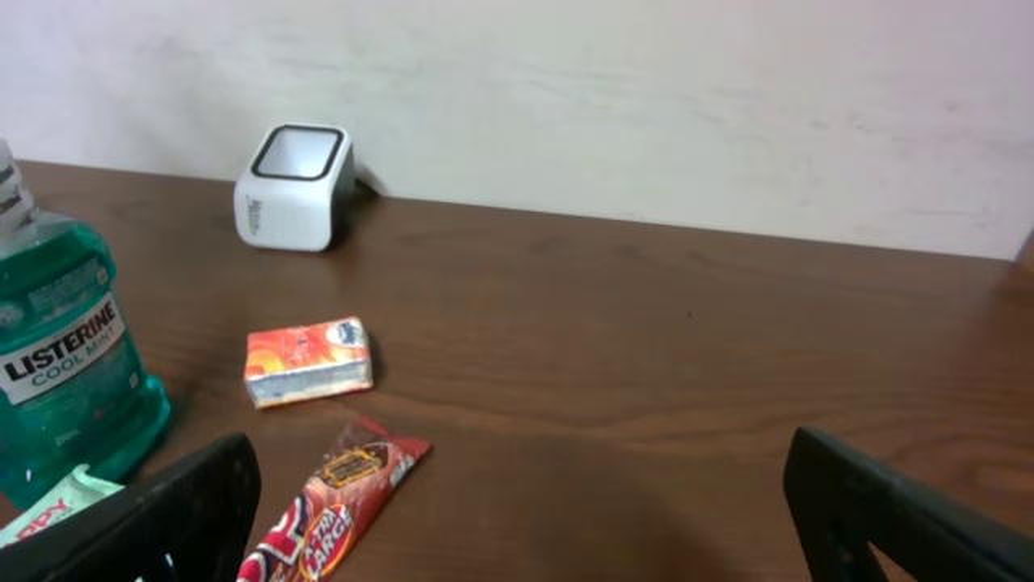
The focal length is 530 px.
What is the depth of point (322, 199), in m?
0.456
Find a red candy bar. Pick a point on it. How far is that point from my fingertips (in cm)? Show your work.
Where the fingertips would meet: at (510, 480), depth ≈ 9.5 cm
Red candy bar: at (330, 495), depth ≈ 24.5 cm
Ahead = object depth − fingertip depth = 24.5 − 9.5 = 15.0 cm
Right of the fingertips ≈ -8.5 cm
Down from the fingertips ≈ 6.2 cm
Total distance = √(ahead² + right² + down²) = √(15.0² + (-8.5)² + 6.2²) = 18.3 cm
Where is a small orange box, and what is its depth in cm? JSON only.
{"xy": [307, 361], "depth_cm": 32.0}
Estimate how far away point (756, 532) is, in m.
0.274
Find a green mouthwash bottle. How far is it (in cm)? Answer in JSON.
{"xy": [67, 371], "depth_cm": 23.0}
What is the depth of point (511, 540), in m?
0.261
